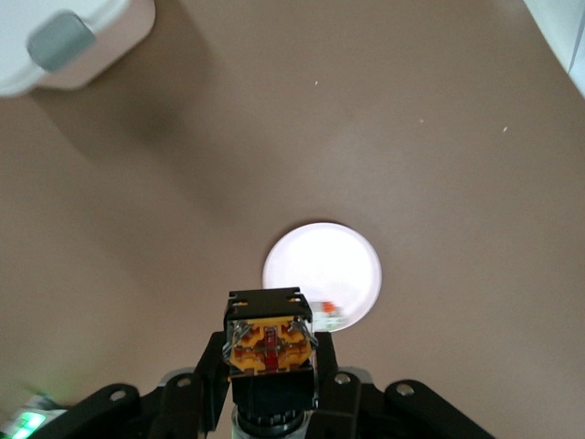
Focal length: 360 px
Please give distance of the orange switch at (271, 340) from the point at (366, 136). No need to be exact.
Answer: 45 cm
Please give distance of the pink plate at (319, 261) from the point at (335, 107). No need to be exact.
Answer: 24 cm
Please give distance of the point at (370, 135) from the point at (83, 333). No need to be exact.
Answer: 58 cm
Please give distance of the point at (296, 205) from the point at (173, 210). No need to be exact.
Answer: 20 cm
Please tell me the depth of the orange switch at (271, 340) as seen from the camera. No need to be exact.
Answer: 14 cm
